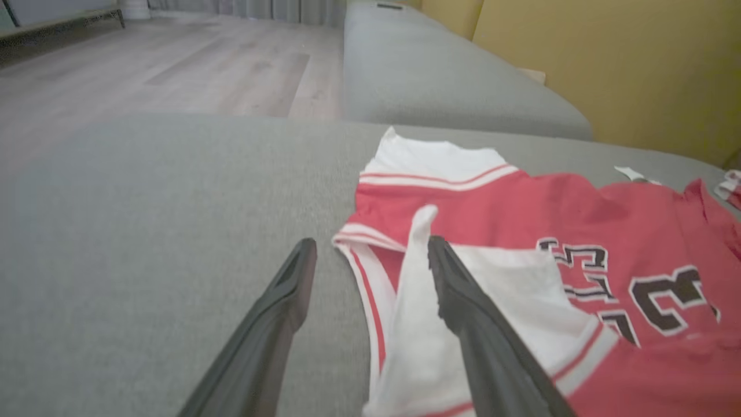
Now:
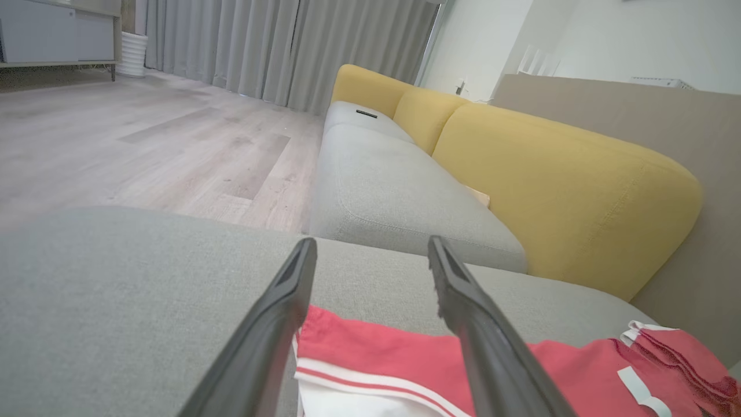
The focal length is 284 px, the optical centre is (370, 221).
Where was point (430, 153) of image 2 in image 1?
[470, 38]
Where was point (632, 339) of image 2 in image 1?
[730, 190]
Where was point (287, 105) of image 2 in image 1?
[301, 21]
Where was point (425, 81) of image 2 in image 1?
out of view
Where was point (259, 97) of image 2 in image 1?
[270, 17]
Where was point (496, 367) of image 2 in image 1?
on the gripper
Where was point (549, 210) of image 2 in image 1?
[621, 72]
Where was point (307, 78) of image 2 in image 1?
out of view
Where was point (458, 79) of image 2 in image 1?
out of view
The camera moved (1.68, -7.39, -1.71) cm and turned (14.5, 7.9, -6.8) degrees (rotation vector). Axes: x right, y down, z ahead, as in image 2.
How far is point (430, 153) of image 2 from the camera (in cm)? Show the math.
In image 1: (470, 38)
Lens distortion: small
Without the rotation = (470, 38) rotated by (-14.5, -7.9, 6.8) degrees = (433, 140)
Parallax in y = 140 - 153 = -13 px
Pixels from centre = 140 - 221 = -81 px
Depth = (focal length × move down - pixels from centre × move ahead) / parallax = (284 × (-7.39) - (-81) × (-1.71)) / (-13) = (-2098.76 - 138.51) / (-13) = -2237.27 / (-13) = 172.1 cm
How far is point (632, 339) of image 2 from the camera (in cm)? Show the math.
In image 1: (730, 190)
Lens distortion: too large to triangulate
Depth by eye ≈ 40.7 cm
